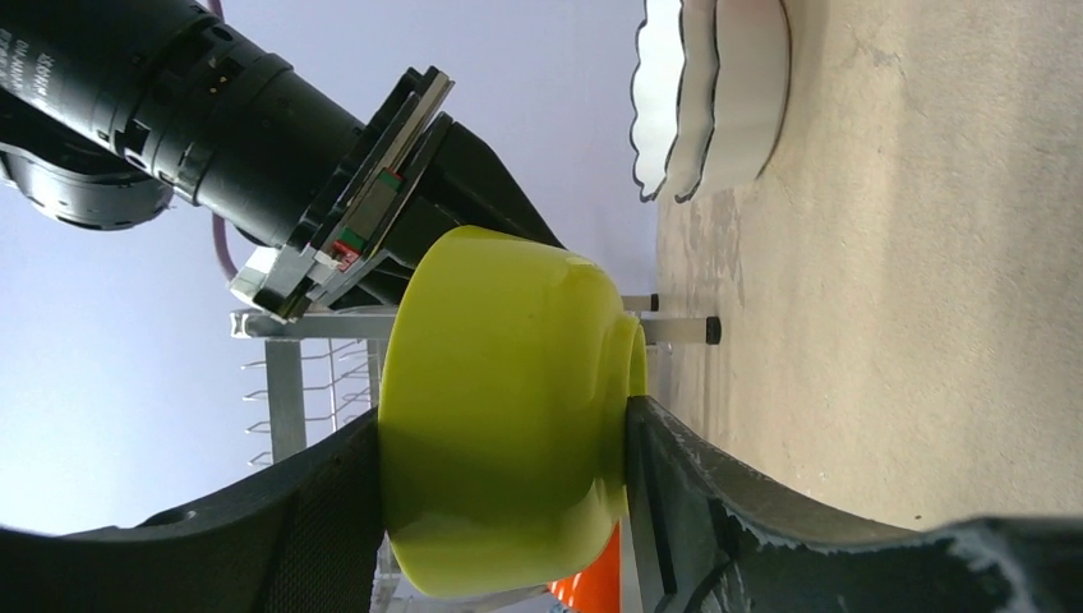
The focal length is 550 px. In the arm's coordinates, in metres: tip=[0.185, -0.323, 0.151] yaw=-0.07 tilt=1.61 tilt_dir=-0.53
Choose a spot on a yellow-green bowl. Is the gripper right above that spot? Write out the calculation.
Yellow-green bowl: pixel (516, 364)
Spot straight below the gripper: (1050, 417)
Error right in the image ≈ -0.020 m
Error up in the image ≈ -0.021 m (as if seen from straight overhead; perspective puts the point's pixel above the landing spot)
Image right, in the arm's axes = (cos(yaw), sin(yaw)) = (cos(-0.07), sin(-0.07)) = (0.998, -0.070)
Image up, in the arm's axes = (-sin(yaw), cos(yaw)) = (0.070, 0.998)
Move = error right × image right + error up × image up = -0.020 × (0.998, -0.070) + (-0.021) × (0.070, 0.998) = (-0.021, -0.020) m
Goal = tip + move = (0.185, -0.323) + (-0.021, -0.020) = (0.164, -0.343) m
Length of the move = √((-0.021)² + (-0.020)²) = 0.029 m
Lined up (within 0.02 m)? 0.029 ≥ 0.02, so no
